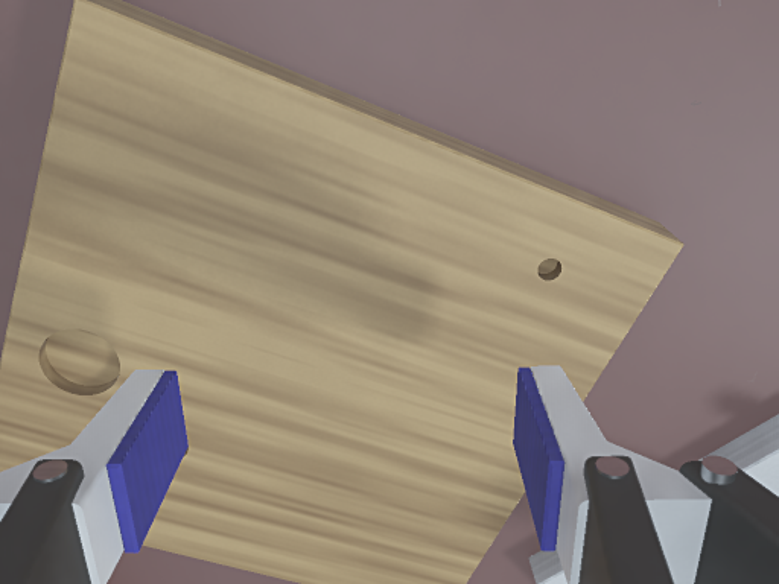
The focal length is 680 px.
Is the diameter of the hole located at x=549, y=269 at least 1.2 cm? no
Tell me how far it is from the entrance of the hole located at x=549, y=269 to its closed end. around 0.4 cm
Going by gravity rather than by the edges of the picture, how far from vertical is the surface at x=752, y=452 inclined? around 0°
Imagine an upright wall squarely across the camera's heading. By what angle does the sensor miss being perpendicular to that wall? around 27°
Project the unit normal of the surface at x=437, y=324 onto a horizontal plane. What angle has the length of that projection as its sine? around 0°
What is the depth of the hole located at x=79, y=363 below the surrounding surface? around 0.4 cm
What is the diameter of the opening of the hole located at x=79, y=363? around 1.7 cm
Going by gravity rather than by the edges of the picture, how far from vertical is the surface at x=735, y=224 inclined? around 90°
